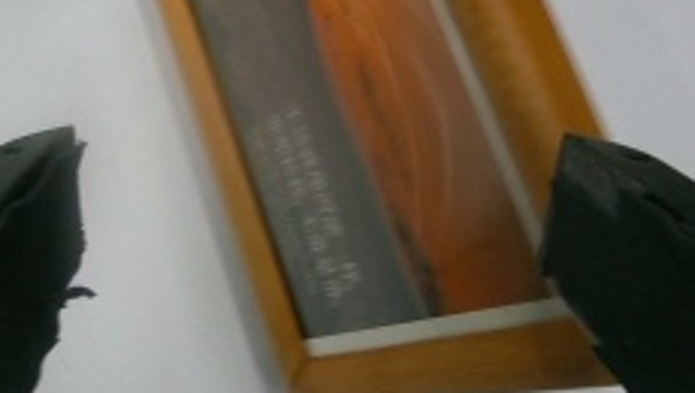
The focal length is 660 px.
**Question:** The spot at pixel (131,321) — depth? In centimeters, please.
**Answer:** Looks like 21.7 centimeters.

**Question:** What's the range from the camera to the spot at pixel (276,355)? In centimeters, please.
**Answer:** Around 23.0 centimeters.

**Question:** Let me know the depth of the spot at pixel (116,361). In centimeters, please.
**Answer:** About 21.3 centimeters from the camera.

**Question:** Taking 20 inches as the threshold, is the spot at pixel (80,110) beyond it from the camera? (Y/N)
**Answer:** N

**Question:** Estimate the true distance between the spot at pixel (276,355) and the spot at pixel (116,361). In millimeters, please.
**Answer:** It's about 54 millimeters.

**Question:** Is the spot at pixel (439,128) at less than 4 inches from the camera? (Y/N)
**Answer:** N

